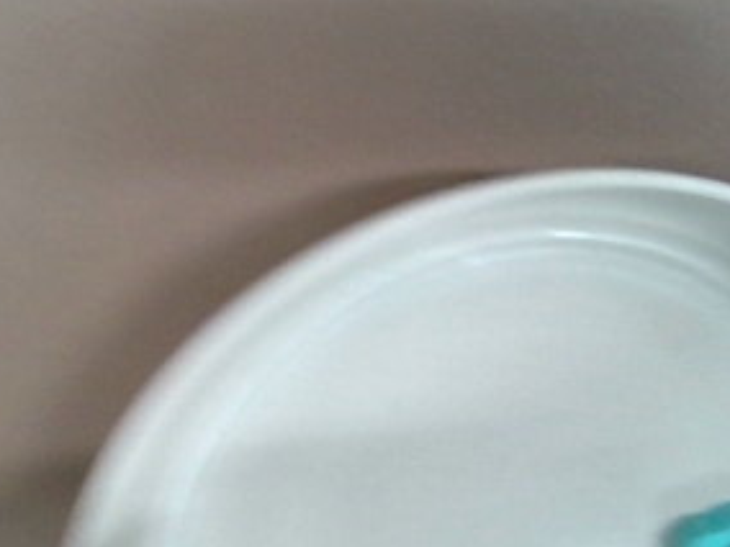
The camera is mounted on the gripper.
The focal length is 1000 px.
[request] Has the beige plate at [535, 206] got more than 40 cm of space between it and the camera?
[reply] No.
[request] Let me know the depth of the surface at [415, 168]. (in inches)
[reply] Depth: 7.7 in.
